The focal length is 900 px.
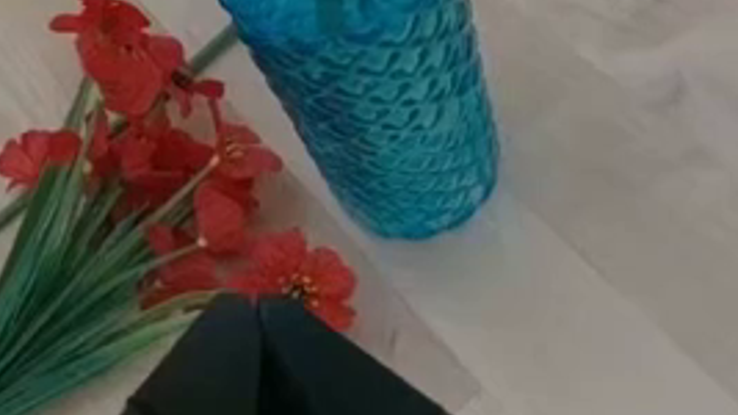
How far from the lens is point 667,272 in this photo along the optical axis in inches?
10.85

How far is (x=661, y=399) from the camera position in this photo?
0.862 ft

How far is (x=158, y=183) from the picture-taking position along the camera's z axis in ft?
0.962

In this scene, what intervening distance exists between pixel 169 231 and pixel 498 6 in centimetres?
13.6

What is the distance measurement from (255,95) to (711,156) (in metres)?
0.147

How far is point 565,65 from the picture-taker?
0.307 meters

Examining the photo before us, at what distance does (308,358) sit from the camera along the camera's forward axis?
8.6 centimetres

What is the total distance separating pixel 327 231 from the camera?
0.300 metres

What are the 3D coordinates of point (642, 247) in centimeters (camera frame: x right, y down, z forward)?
(7.6, 1.1, 28.0)

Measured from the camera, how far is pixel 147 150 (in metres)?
0.290

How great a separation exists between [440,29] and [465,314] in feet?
0.343

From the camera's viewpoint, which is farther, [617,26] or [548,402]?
[617,26]

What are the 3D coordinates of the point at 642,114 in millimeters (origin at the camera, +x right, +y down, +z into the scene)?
(81, -29, 295)

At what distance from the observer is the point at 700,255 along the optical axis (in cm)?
27.6

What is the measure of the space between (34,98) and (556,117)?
200mm

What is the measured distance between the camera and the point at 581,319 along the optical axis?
275 millimetres

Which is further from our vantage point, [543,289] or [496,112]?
[496,112]

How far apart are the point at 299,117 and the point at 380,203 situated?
48 mm

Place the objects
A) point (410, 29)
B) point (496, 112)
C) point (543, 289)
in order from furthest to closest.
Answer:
point (496, 112) → point (543, 289) → point (410, 29)

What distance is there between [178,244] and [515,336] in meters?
0.108

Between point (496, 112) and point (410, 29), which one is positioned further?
point (496, 112)

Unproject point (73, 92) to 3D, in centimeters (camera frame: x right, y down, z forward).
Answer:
(-11.9, -4.6, 34.6)

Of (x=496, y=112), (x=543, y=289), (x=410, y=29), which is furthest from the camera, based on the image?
(x=496, y=112)
